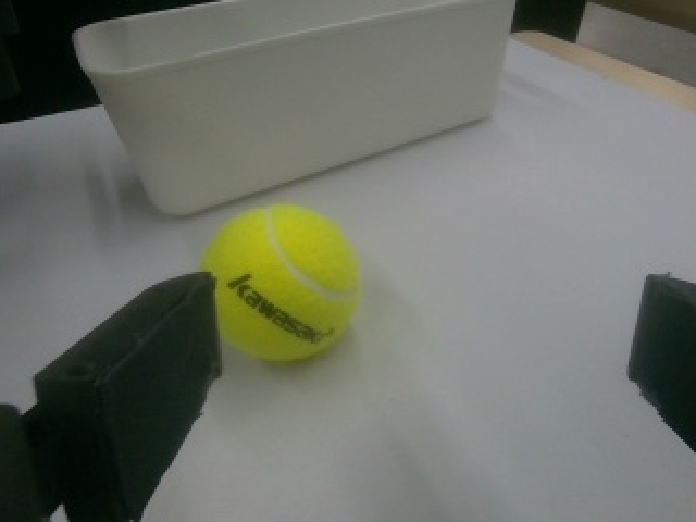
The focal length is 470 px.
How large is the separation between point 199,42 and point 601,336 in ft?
1.001

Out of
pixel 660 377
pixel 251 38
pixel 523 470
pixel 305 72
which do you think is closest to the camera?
pixel 660 377

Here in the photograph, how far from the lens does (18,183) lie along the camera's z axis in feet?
1.142

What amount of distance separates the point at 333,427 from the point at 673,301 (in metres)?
0.144

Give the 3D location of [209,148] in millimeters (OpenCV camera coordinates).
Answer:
(-79, -65, 278)

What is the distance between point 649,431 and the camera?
178 mm

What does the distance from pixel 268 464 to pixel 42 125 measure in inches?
14.82

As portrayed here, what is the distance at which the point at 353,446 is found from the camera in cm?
18.6

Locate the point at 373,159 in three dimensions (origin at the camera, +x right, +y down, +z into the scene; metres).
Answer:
(0.018, -0.073, 0.339)

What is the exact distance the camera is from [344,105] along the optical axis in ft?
0.988

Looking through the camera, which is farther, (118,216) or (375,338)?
(118,216)

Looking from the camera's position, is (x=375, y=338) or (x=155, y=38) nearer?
(x=375, y=338)

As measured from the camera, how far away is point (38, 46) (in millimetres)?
933

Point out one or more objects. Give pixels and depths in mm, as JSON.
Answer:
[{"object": "bin", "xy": [301, 98], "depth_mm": 285}, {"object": "ball", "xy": [281, 283], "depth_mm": 176}]

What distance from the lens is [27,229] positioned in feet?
1.008

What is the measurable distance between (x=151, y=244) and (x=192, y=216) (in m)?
0.031

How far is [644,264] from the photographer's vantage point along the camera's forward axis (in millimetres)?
244

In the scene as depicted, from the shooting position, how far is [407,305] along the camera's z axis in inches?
9.32
